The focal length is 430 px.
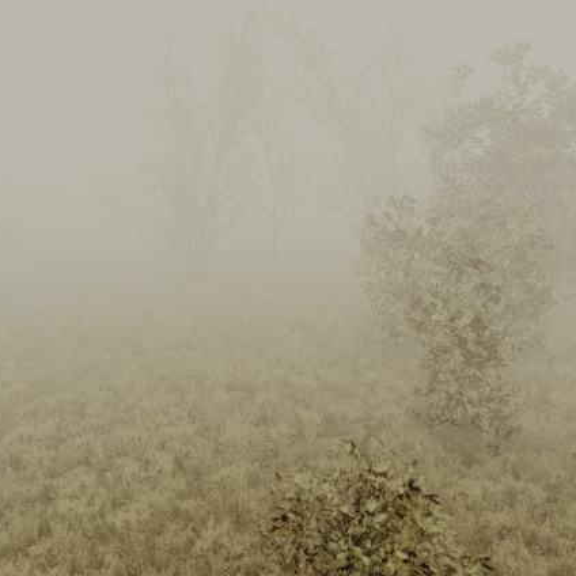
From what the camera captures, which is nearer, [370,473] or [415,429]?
[370,473]

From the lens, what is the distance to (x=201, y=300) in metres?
17.5

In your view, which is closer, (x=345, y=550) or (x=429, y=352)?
(x=345, y=550)

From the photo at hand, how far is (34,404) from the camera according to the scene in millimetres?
8583

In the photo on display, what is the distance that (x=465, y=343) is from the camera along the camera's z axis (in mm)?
6823

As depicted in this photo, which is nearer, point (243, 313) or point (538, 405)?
point (538, 405)

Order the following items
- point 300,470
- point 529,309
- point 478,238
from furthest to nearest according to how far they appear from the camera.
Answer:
point 478,238 > point 529,309 > point 300,470

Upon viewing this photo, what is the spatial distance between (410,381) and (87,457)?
6.89 meters

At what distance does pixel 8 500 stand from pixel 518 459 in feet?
26.4

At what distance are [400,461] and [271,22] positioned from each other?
66.1 feet

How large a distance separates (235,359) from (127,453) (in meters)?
4.17

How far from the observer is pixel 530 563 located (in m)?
5.09

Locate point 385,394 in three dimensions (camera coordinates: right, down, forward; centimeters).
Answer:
(193, 220, 890)

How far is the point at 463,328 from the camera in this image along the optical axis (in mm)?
6889

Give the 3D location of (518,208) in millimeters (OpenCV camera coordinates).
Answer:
(5330, -1802, 10840)

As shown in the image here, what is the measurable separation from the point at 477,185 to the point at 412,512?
11.7 metres

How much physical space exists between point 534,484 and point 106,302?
51.7ft

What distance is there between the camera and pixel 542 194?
607 inches

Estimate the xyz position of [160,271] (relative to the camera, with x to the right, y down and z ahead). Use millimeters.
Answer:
(-7245, -880, 24115)

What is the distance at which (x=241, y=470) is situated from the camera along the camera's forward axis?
655 cm

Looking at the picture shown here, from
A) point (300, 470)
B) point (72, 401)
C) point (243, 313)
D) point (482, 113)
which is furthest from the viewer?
point (243, 313)

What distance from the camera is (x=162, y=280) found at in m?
22.1
